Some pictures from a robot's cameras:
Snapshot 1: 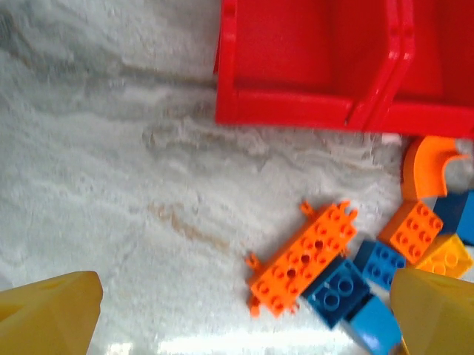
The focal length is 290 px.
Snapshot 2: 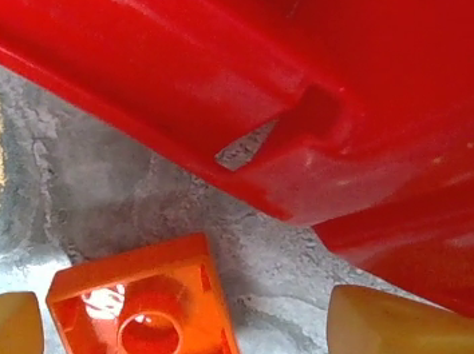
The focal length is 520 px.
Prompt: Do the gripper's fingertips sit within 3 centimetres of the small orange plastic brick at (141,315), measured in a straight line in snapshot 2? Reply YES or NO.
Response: YES

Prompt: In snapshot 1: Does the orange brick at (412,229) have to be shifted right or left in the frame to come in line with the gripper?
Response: left

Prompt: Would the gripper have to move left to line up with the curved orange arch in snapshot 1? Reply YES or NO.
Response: NO

